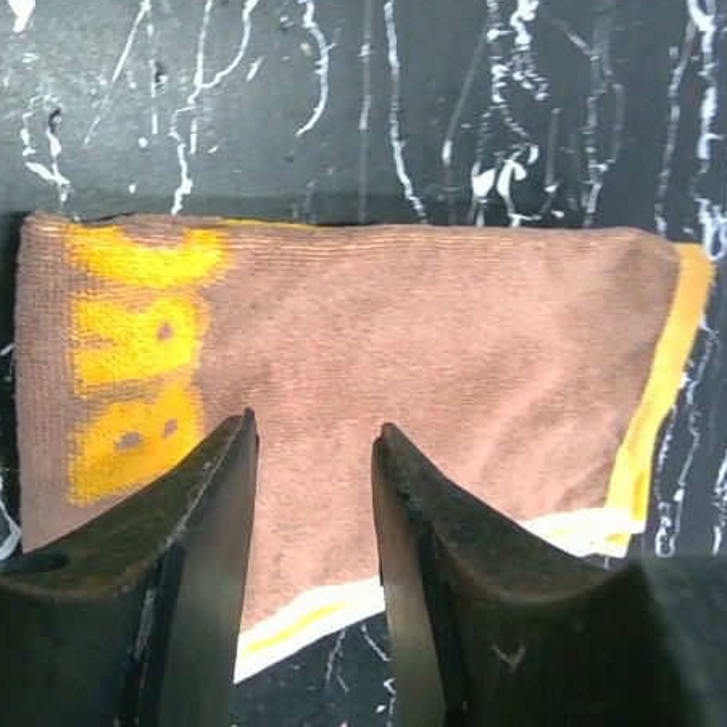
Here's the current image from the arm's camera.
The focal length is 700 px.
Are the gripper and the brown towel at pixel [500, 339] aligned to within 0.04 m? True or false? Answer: false
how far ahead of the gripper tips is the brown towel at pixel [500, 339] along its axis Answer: 0.069 m
